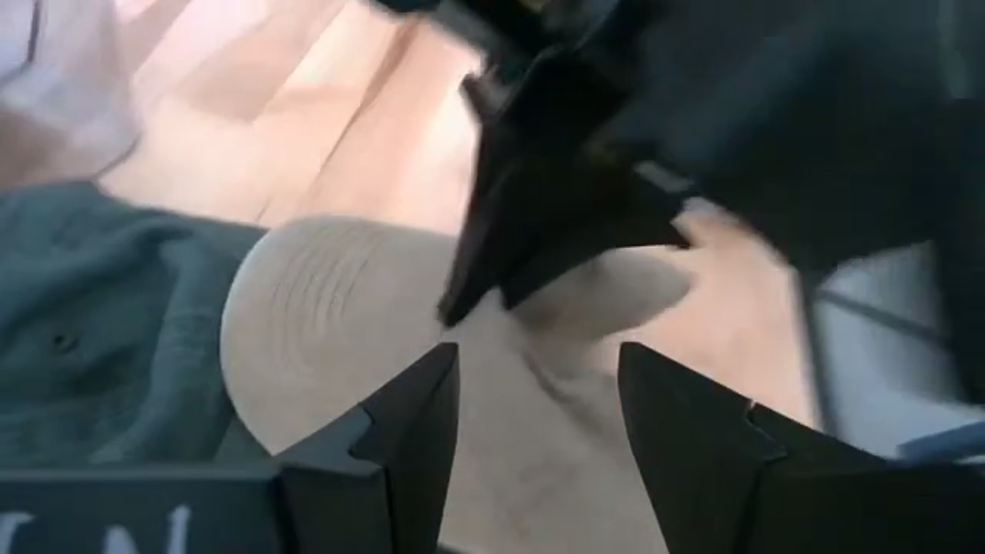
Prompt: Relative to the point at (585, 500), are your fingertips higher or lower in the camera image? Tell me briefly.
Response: In the camera image, the fingertips appear higher than the point at (585, 500).

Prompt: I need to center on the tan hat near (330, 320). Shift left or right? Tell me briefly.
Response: The tan hat near (330, 320)? left.

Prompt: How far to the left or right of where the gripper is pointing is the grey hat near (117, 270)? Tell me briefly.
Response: It comes to 0.155 m to the left.

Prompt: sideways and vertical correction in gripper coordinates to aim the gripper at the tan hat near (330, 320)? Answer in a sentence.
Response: Move the gripper 0.072 m to the left and 0.021 m down.

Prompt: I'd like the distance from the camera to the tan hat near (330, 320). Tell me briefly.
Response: It's about 0.185 m away.

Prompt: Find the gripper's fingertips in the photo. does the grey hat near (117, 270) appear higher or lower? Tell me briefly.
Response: The grey hat near (117, 270) is higher in the photo.

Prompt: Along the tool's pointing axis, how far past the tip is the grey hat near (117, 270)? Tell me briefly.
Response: 0.081 m ahead.

